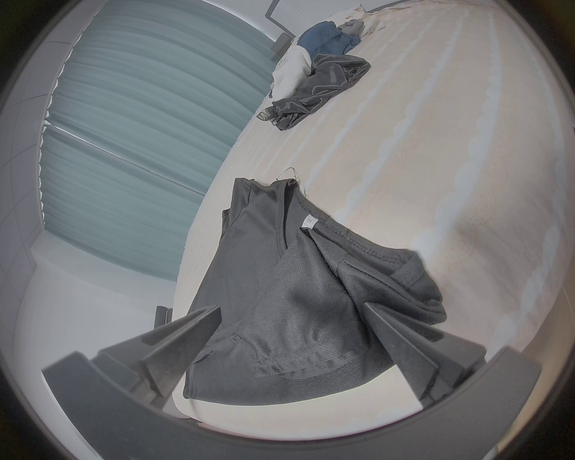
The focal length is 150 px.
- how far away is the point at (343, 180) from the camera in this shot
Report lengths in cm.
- 15.4 cm.
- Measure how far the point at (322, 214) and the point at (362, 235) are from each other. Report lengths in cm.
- 4.9 cm.
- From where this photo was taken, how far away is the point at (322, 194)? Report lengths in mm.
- 170 mm.
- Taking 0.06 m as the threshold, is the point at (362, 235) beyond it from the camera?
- Yes.
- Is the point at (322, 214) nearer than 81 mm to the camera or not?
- No.
